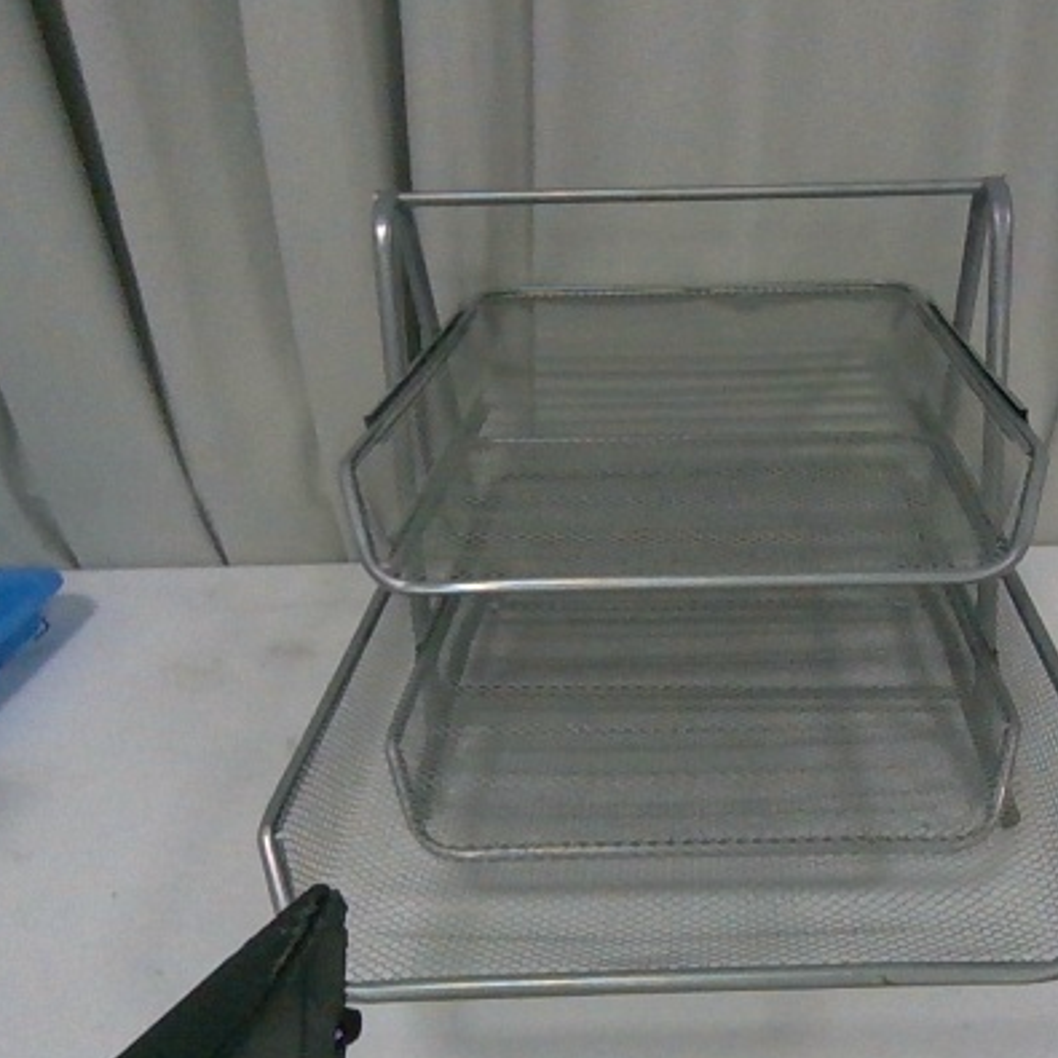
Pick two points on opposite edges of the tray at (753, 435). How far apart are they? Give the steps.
Physical size: about 25.0 cm
Edges: (356, 444), (1028, 430)
Size in the image = sqrt((1028 - 356)^2 + (444 - 430)^2) = 672 px
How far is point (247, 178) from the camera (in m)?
0.60
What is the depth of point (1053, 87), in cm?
58.0
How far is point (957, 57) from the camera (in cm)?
57.1
